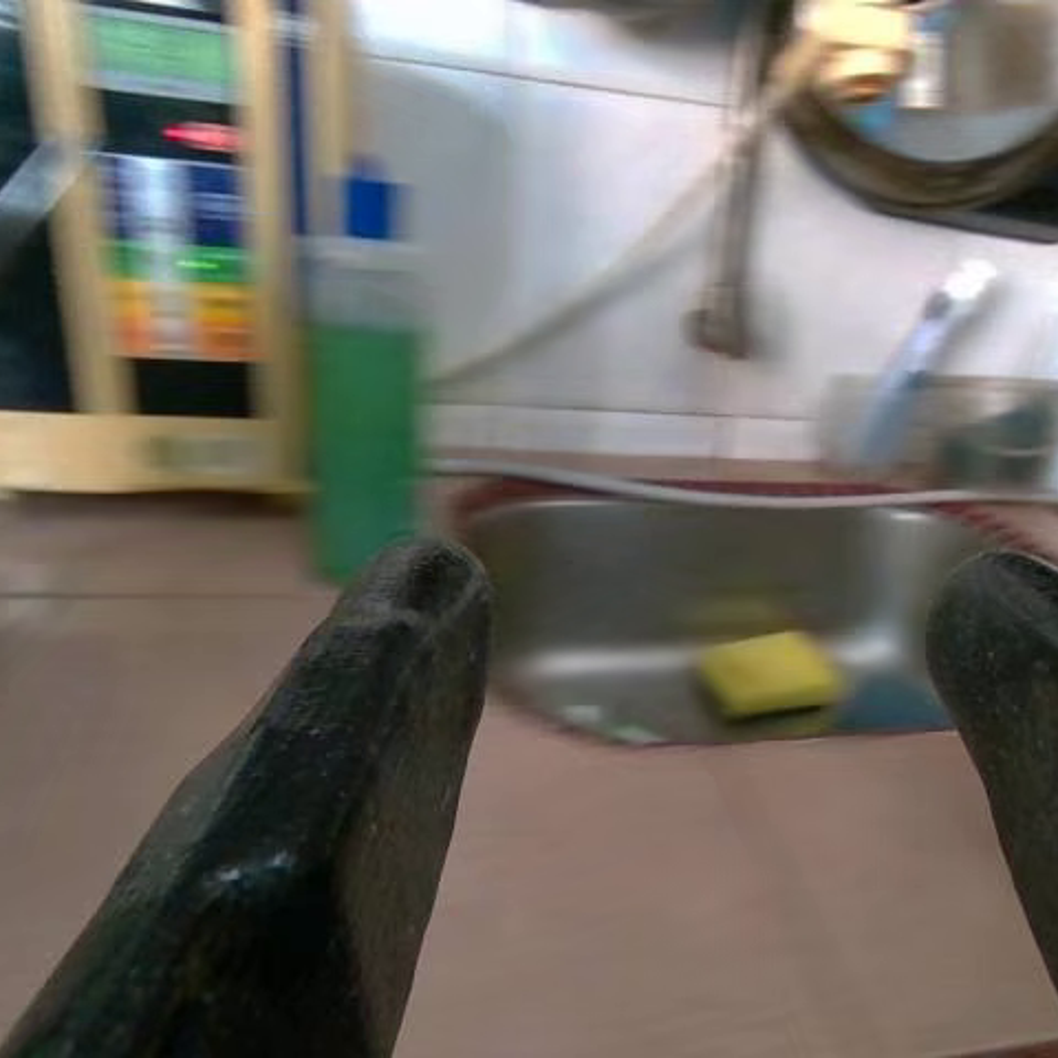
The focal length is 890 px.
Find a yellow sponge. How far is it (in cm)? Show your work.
Position in the image: (768, 673)
Endpoints: (706, 683), (835, 665)
Apparent size = √((835 - 706)² + (683 - 665)²) = 130 px
Real size ≈ 10.6 cm
Distance = focal length · real size / apparent size = 890 · 10.6 / 130 = 72.6 cm
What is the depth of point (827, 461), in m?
0.73
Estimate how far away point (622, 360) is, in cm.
70.0
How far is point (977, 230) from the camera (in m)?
0.73
